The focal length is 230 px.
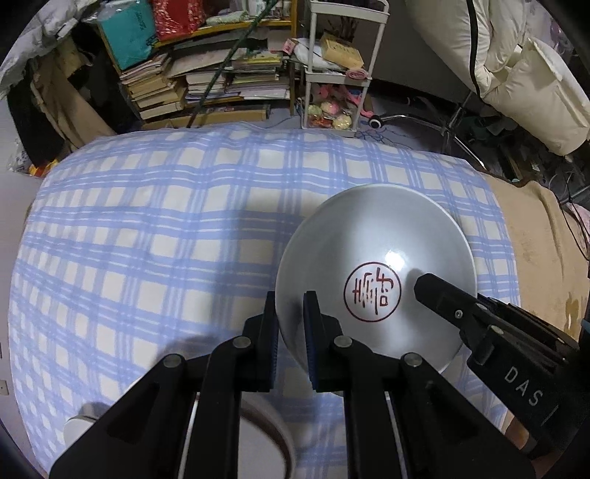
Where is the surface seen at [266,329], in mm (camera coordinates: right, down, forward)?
(-10, 36, 87)

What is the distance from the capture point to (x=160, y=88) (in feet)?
2.034

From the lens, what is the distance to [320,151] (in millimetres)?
248

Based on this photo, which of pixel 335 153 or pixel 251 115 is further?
pixel 251 115

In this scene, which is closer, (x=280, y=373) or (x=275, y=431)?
(x=275, y=431)

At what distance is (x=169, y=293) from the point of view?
7.32 inches

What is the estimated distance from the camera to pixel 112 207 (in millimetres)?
215

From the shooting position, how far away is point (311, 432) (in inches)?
5.77

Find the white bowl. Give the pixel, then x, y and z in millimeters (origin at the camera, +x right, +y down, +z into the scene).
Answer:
(372, 258), at (53, 12, 143)

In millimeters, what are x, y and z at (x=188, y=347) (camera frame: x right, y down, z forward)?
(-91, 94, 168)

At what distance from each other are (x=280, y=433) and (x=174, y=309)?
0.454 feet

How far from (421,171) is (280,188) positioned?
0.185 metres

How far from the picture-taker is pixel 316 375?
66 millimetres

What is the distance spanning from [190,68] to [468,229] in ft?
3.045

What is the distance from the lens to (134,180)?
229 mm

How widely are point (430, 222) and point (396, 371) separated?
94 mm

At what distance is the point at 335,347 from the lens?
0.074 meters

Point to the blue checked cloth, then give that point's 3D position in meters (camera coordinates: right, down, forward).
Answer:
[166, 221], at (-0.131, -0.019, 0.212)

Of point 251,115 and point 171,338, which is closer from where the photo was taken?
point 171,338
